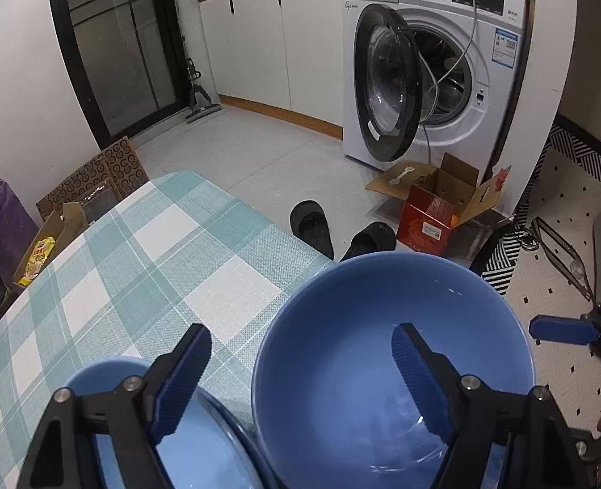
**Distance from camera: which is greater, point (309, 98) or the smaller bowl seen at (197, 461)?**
point (309, 98)

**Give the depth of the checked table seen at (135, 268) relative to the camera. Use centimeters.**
29.6

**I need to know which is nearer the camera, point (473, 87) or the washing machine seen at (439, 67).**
point (473, 87)

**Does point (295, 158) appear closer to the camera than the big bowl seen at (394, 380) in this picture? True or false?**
False

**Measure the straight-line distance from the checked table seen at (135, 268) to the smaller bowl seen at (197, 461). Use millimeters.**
237

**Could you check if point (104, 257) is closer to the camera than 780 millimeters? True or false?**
True

